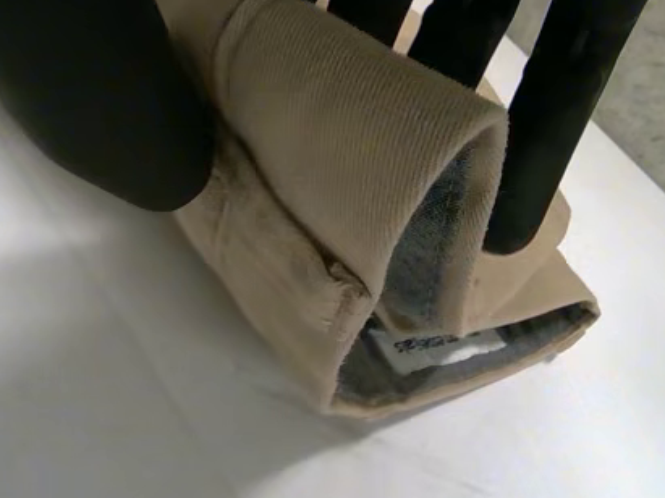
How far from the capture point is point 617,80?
0.579 m

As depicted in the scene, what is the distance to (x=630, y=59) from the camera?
57.0 cm

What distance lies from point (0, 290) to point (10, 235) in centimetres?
1.6

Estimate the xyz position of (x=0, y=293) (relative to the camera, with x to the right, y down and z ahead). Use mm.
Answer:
(-77, 10, 144)

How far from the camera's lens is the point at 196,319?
0.558ft

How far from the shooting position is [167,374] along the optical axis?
155mm

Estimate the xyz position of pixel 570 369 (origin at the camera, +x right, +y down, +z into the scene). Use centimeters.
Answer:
(9.8, 5.0, 27.0)

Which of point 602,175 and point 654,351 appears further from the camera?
point 602,175

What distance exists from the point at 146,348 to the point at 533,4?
56.2 cm

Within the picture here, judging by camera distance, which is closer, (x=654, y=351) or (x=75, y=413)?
(x=75, y=413)

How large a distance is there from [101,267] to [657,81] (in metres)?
0.547

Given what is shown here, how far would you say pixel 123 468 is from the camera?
0.136m

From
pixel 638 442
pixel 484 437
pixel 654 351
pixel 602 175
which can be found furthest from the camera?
pixel 602 175

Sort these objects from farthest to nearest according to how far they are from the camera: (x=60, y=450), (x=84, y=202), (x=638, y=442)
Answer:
(x=638, y=442) > (x=84, y=202) > (x=60, y=450)

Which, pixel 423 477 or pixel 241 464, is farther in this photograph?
pixel 423 477

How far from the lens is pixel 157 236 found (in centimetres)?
18.0

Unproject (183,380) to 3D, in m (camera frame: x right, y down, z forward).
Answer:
(-0.037, 0.033, 0.157)

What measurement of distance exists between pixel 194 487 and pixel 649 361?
0.259 meters

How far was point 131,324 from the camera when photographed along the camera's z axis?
15.8 centimetres

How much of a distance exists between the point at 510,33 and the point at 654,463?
46.4 centimetres

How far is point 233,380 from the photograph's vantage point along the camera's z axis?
166 millimetres

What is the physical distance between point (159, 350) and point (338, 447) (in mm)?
55

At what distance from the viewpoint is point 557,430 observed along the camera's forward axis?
23.7cm
